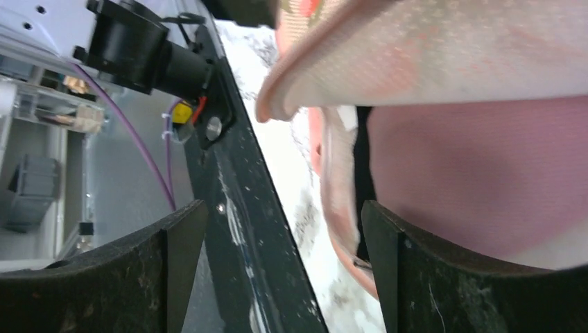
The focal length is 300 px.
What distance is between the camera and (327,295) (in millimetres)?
234

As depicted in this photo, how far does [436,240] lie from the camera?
93 mm

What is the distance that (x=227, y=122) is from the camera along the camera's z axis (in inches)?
14.09

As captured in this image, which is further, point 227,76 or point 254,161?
point 227,76

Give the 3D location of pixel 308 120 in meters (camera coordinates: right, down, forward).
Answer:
(0.011, -0.045, 0.278)

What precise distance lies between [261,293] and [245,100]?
209 mm

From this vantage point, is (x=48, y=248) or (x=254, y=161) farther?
(x=48, y=248)

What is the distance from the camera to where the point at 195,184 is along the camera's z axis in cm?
38.6

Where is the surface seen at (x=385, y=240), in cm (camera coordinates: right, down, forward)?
(3.3, 2.7, 11.3)

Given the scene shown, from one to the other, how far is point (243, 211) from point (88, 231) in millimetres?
504

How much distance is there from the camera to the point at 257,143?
1.065 ft

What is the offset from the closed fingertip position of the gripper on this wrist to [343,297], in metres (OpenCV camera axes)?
(0.042, 0.078, 0.075)

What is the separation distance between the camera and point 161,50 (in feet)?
1.116

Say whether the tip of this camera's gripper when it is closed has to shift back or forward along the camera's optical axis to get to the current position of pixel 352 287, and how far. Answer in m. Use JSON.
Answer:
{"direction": "forward", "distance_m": 0.072}

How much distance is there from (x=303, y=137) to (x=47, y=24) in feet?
0.830

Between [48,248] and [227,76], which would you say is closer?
[227,76]

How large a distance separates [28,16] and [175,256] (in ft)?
0.968

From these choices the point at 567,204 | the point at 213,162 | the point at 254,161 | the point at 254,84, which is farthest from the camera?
the point at 213,162

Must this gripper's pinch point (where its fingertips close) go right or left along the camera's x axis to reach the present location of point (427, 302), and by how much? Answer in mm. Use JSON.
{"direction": "right", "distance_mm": 41}

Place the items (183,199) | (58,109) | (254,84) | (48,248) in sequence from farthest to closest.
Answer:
(48,248)
(58,109)
(183,199)
(254,84)

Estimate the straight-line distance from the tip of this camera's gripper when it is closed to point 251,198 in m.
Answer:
0.169

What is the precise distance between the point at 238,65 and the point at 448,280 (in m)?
0.355

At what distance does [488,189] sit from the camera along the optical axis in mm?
174

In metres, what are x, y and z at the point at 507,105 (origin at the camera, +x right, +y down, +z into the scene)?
(0.123, -0.037, 0.174)

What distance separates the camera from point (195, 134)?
41.0 cm

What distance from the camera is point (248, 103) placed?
0.345 meters

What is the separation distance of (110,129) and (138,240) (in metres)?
0.707
